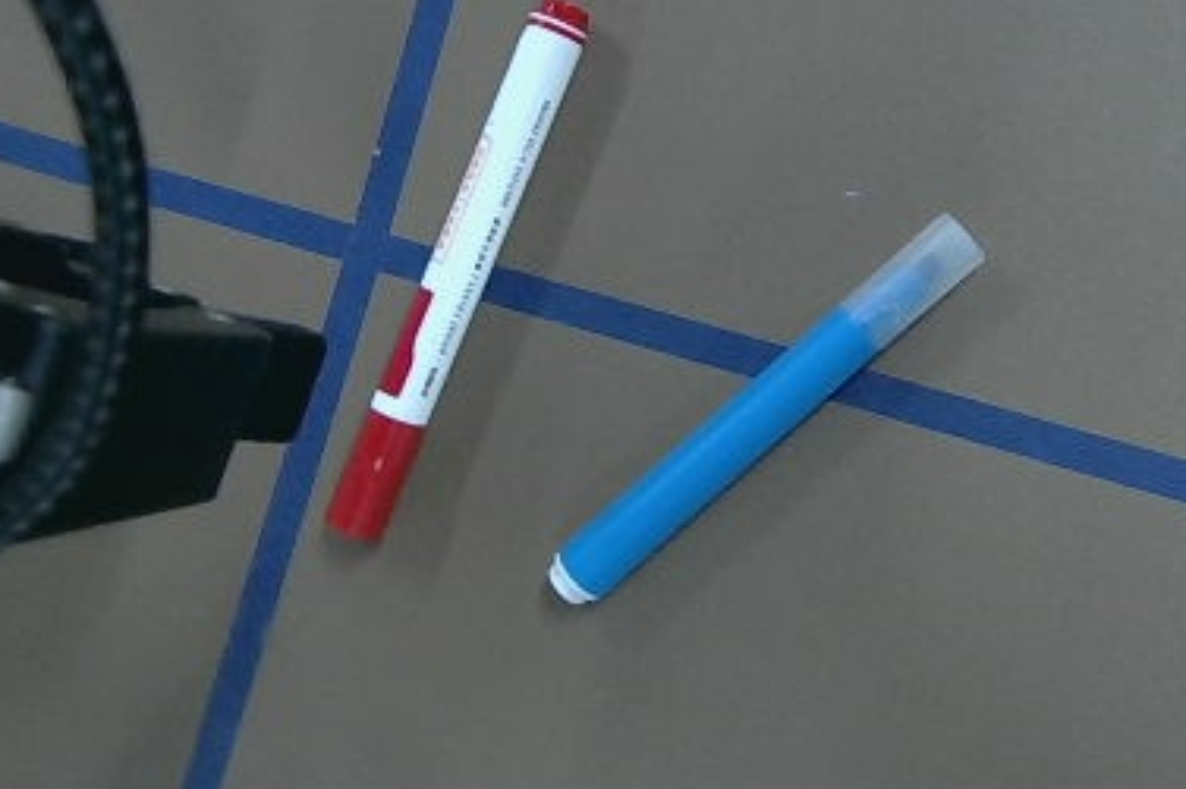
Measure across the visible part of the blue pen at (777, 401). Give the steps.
Actual size: about 13.2 cm
Endpoints: (558, 593), (968, 235)
Apparent size = sqrt((968 - 558)^2 + (593 - 235)^2) = 544 px
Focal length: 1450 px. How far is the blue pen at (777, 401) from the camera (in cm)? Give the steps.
Depth = focal length * actual size / apparent size = 1450 * 13.2 / 544 = 35.2 cm
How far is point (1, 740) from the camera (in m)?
0.378
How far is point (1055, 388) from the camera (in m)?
0.356
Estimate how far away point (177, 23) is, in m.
0.390
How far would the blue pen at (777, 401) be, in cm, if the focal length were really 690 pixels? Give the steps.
Depth = focal length * actual size / apparent size = 690 * 13.2 / 544 = 16.7 cm
